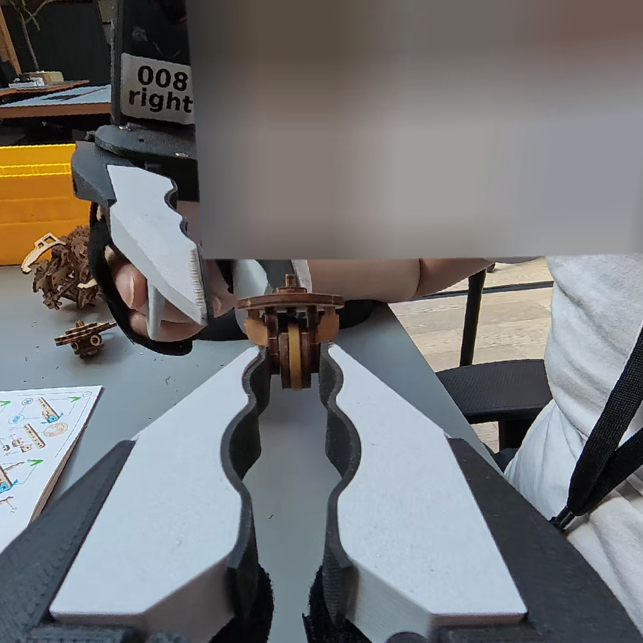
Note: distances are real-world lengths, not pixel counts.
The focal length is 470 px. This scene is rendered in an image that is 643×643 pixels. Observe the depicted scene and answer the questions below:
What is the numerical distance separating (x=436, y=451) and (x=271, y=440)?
216 mm

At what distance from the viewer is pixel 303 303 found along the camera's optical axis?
0.14 meters

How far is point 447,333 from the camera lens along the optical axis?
6.347ft

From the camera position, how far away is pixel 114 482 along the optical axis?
0.261 ft

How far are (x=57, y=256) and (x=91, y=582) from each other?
1.481ft

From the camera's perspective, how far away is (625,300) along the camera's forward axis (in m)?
0.28

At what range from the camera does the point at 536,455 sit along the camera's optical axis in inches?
14.14

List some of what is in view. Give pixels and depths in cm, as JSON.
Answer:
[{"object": "small brown wooden sub-assembly", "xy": [291, 341], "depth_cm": 13.4}, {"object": "partly built wooden model", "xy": [62, 268], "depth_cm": 44.3}]

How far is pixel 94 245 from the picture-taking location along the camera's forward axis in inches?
8.34

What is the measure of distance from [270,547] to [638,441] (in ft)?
0.66

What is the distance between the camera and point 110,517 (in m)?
0.07

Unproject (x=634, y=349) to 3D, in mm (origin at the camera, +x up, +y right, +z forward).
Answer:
(-19, 165, 257)

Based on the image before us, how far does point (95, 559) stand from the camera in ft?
0.21

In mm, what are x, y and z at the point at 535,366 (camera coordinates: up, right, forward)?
(-61, 257, 576)
